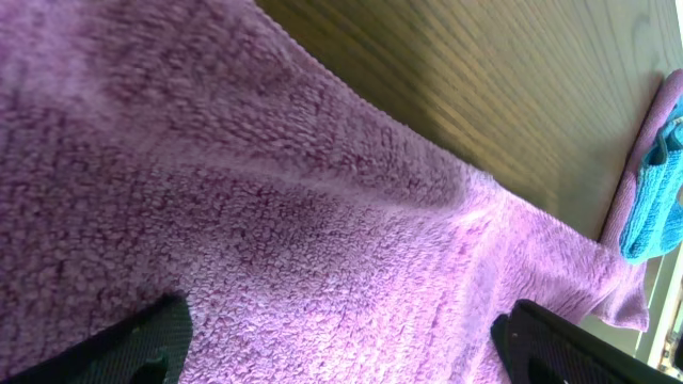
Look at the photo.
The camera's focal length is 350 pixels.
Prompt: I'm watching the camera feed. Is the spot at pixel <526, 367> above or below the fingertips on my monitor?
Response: below

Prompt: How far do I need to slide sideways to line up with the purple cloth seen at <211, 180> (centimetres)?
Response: left 3.5

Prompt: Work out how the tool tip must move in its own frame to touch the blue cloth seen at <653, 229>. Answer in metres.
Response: right 0.344, then down 0.132, then forward 0.255

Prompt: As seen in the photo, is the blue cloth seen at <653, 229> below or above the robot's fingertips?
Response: above

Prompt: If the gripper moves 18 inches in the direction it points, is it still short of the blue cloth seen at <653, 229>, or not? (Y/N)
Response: N

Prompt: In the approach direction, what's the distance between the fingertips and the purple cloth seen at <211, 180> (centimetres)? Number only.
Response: 1.6

